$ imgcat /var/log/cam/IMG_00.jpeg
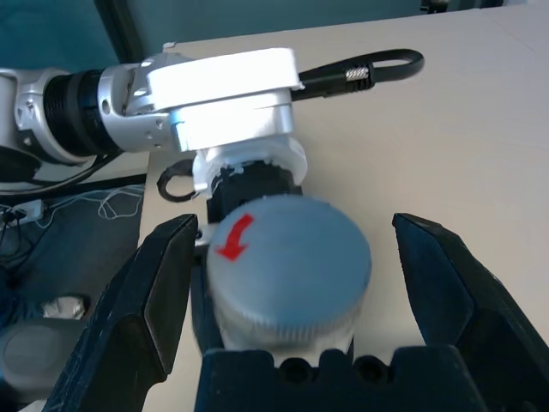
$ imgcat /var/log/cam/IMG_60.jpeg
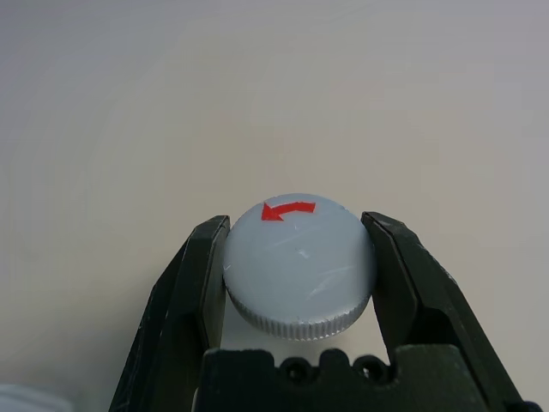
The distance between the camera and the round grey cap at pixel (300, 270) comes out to 0.100m.
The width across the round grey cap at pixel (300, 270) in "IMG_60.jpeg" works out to 0.046m.
